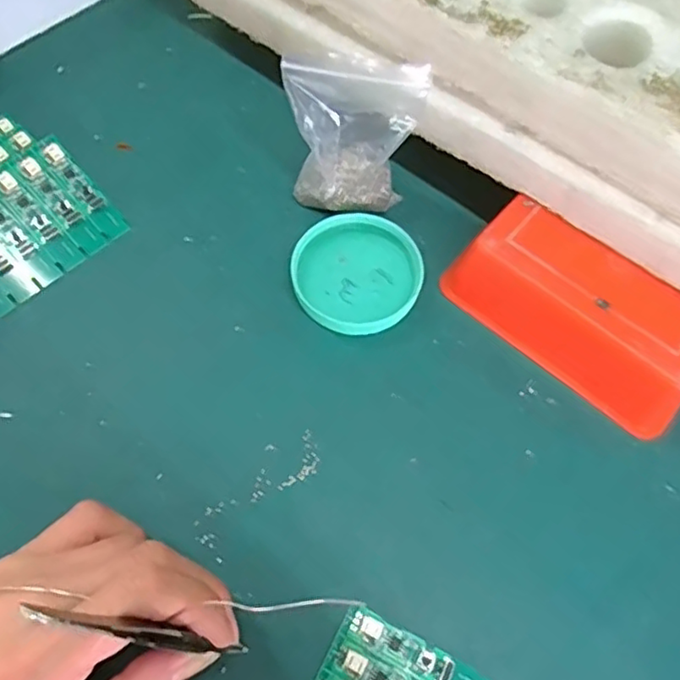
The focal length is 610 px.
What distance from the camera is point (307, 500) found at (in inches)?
10.80

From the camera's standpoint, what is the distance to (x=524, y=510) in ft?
0.90

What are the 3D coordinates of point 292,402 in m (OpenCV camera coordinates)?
(-0.023, 0.030, 0.294)

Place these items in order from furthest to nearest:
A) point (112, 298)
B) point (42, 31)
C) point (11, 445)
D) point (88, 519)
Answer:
point (42, 31)
point (112, 298)
point (11, 445)
point (88, 519)

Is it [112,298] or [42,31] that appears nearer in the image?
[112,298]

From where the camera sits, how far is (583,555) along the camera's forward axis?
26.7cm

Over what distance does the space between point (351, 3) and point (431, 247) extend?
12.8cm

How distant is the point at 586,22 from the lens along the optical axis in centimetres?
25.7

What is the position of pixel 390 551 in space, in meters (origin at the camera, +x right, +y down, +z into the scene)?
(0.022, 0.093, 0.268)

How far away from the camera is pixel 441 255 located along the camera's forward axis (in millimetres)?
338

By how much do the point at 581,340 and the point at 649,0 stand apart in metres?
0.15

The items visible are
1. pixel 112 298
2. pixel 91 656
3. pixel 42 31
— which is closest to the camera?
pixel 91 656

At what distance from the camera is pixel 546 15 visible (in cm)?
25.9

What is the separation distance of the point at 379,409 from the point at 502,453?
61 mm

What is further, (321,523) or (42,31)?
(42,31)

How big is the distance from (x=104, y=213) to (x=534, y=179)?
0.22 meters

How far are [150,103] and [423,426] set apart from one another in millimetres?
260

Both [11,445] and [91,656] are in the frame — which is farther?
[11,445]

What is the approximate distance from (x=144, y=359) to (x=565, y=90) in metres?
0.23

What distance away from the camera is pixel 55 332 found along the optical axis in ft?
1.01

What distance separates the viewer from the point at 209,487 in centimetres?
27.5

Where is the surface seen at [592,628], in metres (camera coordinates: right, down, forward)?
(0.106, 0.121, 0.255)

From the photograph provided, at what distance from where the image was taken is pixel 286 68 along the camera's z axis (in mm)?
284
